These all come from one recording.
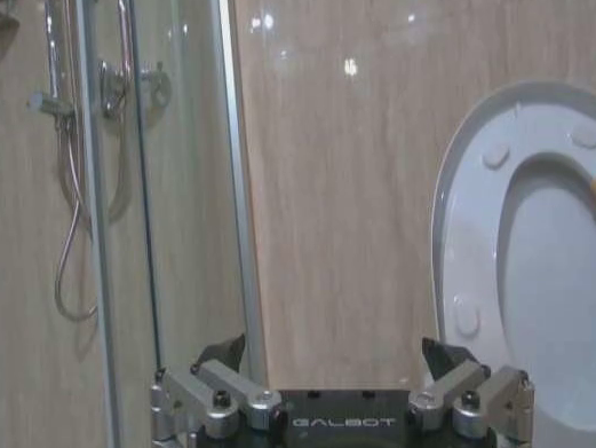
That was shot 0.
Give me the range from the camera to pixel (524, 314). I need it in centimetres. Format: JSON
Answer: {"answer_cm": 53.9}
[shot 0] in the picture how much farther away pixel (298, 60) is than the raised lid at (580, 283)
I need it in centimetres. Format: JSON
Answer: {"answer_cm": 38.8}
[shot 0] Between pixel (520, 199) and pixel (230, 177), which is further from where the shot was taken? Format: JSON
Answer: {"answer": "pixel (230, 177)"}
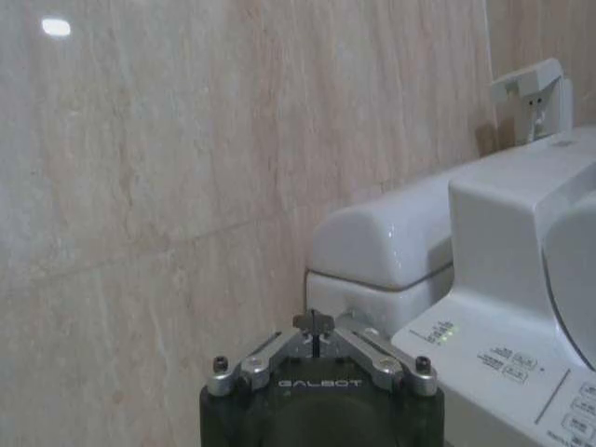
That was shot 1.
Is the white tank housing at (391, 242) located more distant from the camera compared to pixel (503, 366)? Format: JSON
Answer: {"answer": true}
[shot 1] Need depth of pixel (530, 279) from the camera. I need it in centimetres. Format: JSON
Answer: {"answer_cm": 22.3}
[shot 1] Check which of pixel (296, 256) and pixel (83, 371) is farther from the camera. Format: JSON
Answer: {"answer": "pixel (296, 256)"}
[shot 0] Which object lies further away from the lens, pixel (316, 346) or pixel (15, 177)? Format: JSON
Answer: {"answer": "pixel (15, 177)"}
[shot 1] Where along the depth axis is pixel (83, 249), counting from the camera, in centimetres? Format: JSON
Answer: {"answer_cm": 26.7}
